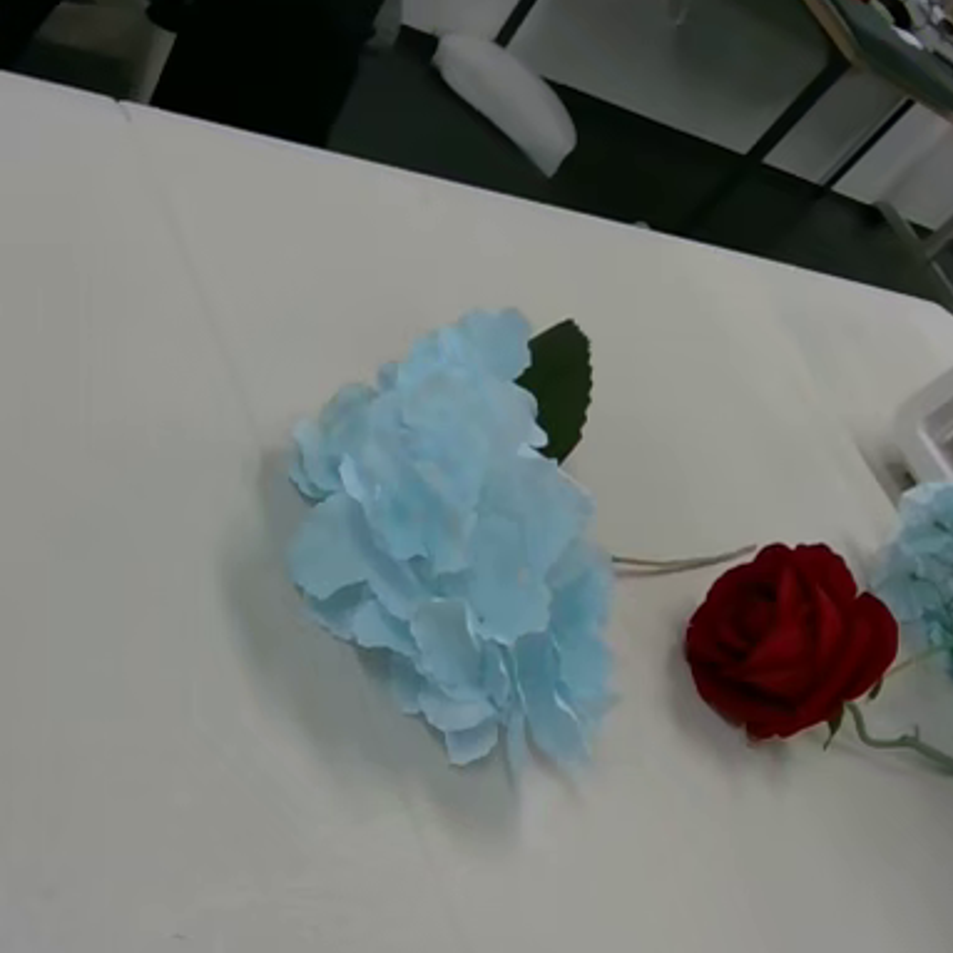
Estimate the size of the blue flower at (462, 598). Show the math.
Actual size ~ 15.0 cm
Endpoints: (381, 370), (521, 762)
Size in pixels = sqrt((521 - 381)**2 + (762 - 370)**2) = 416 px
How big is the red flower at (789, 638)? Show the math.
Actual size ~ 8.7 cm
Endpoints: (714, 710), (852, 580)
Size in pixels = sqrt((852 - 714)**2 + (710 - 580)**2) = 190 px
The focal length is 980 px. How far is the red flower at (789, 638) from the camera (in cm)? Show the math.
Distance from the camera = focal length * actual size / size in pixels = 980 * 8.7 / 190 = 44.9 cm
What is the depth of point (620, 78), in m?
2.560
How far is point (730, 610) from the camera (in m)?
0.444
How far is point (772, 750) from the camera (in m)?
0.458
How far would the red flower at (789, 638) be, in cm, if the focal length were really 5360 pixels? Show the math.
Distance from the camera = focal length * actual size / size in pixels = 5360 * 8.7 / 190 = 245.4 cm
